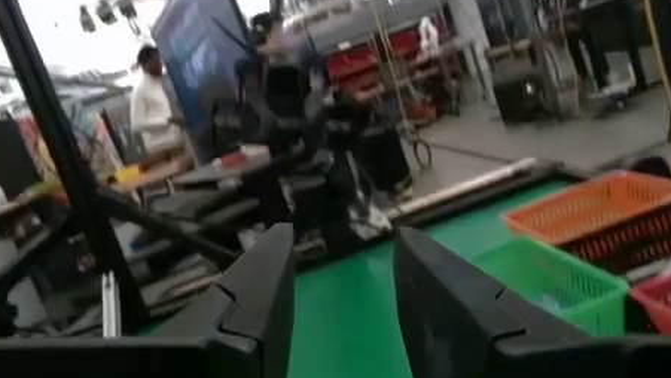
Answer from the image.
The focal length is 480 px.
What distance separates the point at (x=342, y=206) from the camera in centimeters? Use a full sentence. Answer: The point at (x=342, y=206) has a depth from the camera of 78.1 cm.
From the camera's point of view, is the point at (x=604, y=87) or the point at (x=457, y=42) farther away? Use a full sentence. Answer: Measured from the camera, the farther of the point at (x=457, y=42) and the point at (x=604, y=87) is the point at (x=457, y=42).
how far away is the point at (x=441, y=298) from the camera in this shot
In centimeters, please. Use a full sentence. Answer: The picture puts the point at (x=441, y=298) at a depth of 8.0 cm.
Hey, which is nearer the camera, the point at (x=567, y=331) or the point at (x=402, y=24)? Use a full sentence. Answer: Comparing the point at (x=567, y=331) and the point at (x=402, y=24), the smaller distance from the camera belongs to the point at (x=567, y=331).
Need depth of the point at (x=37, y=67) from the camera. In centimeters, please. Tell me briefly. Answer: The point at (x=37, y=67) sits 65.4 cm from the camera.
